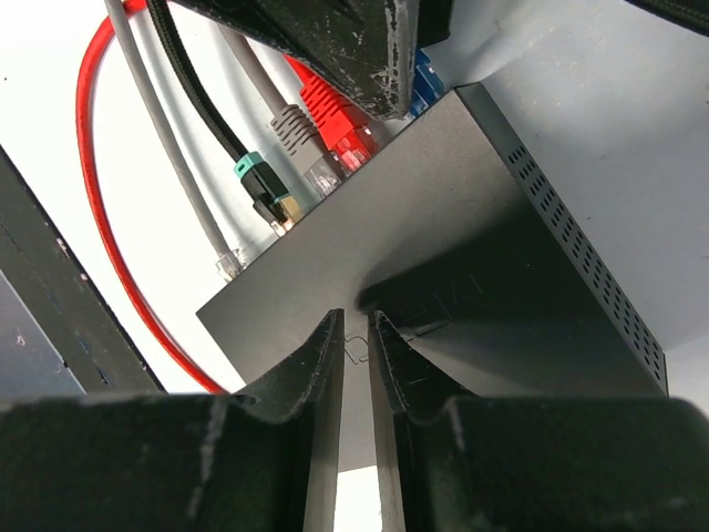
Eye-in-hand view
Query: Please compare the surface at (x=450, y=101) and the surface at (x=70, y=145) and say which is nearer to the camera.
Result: surface at (x=450, y=101)
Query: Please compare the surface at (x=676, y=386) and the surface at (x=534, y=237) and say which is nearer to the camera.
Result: surface at (x=534, y=237)
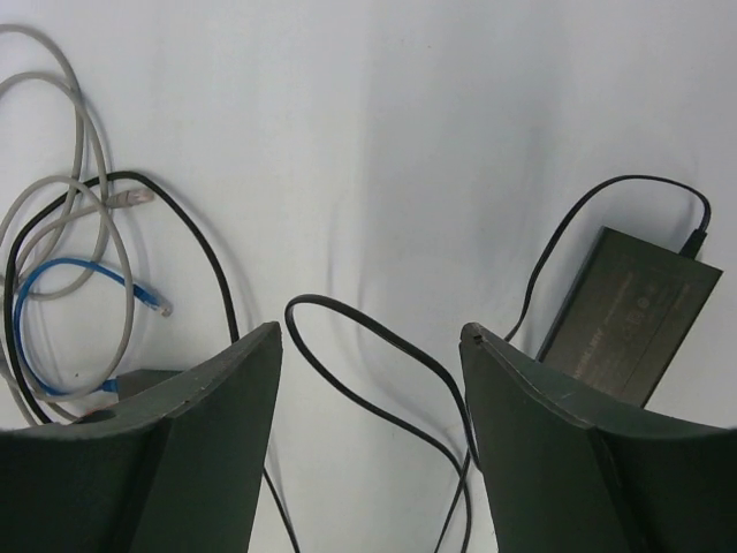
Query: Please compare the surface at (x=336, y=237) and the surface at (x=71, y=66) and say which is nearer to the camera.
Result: surface at (x=336, y=237)
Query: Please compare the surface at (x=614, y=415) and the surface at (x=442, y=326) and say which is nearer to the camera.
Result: surface at (x=614, y=415)
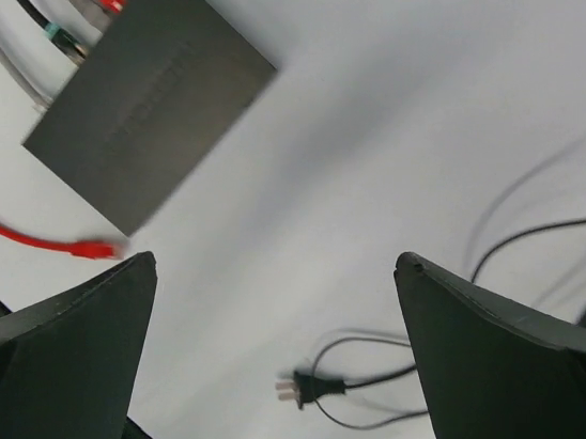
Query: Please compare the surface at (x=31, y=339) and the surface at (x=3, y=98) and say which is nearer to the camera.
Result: surface at (x=31, y=339)
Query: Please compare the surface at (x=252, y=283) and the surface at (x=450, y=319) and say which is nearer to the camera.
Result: surface at (x=450, y=319)
